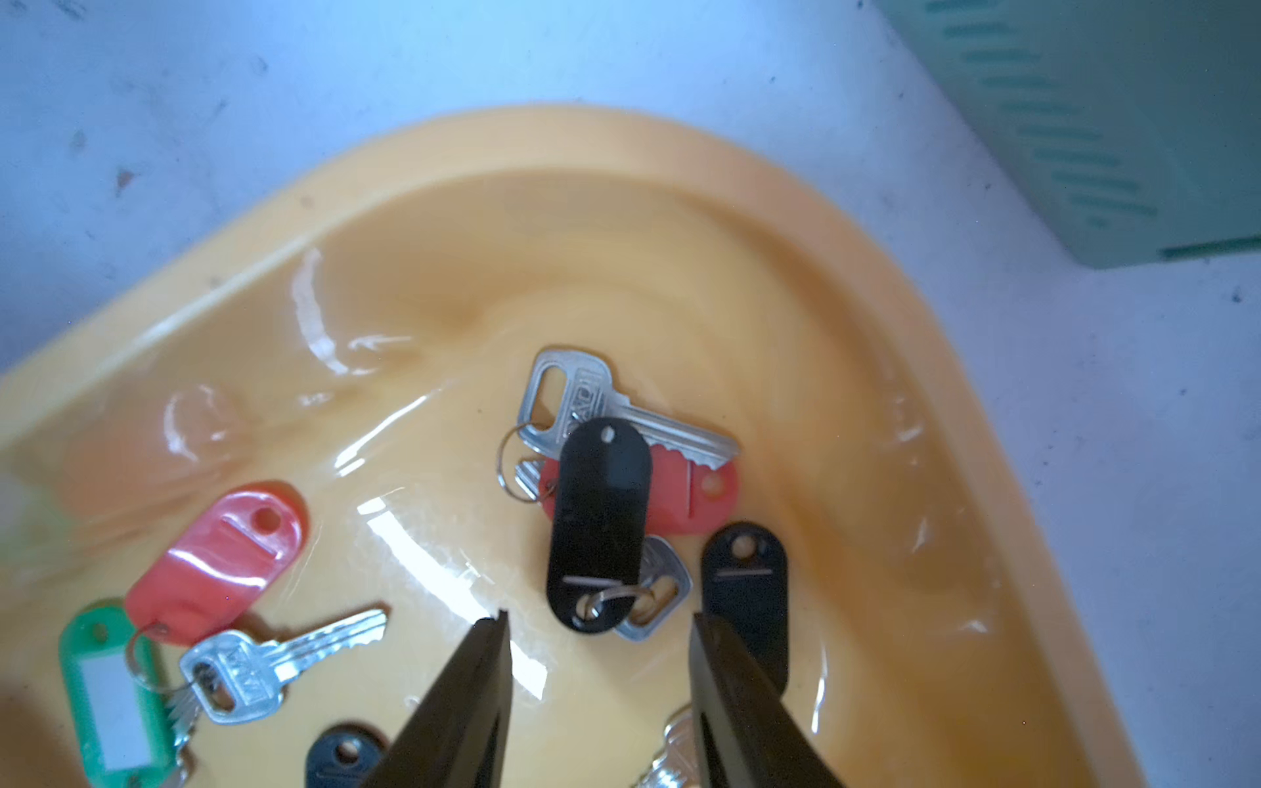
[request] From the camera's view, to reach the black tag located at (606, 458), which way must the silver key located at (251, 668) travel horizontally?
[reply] right
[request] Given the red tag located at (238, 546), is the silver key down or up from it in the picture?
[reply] down
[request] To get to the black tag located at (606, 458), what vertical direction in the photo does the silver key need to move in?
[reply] up
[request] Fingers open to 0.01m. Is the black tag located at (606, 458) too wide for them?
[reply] yep
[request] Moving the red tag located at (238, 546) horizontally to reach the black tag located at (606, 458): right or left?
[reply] right
